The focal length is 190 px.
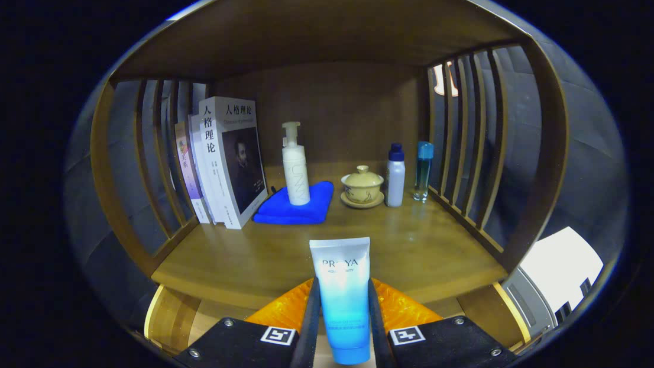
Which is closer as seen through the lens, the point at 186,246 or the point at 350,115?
the point at 186,246

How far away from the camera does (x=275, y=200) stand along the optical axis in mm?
378

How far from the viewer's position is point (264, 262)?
0.775 feet

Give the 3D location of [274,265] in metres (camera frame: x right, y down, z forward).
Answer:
(-0.072, 0.122, 0.229)

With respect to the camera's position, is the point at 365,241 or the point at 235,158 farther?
the point at 235,158

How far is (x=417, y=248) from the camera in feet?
0.779

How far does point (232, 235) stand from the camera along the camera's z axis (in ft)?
0.996

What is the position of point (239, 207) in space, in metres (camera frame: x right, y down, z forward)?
(-0.162, 0.047, 0.330)

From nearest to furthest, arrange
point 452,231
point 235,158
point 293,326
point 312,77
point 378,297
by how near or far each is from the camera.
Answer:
point 293,326 < point 378,297 < point 452,231 < point 235,158 < point 312,77

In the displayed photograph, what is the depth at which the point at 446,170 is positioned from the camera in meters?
0.340

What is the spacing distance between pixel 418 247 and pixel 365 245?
16.6 cm

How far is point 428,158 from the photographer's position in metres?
0.344

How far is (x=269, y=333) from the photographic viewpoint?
2.12 inches

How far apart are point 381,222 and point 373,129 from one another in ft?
0.809

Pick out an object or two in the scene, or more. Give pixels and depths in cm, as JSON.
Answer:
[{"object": "saucer", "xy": [363, 205], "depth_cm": 35.9}, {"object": "blue-and-white tube", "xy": [342, 293], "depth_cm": 11.0}]

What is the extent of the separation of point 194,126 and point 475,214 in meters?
0.509

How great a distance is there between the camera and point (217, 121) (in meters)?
0.257

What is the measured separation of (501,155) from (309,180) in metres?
0.407
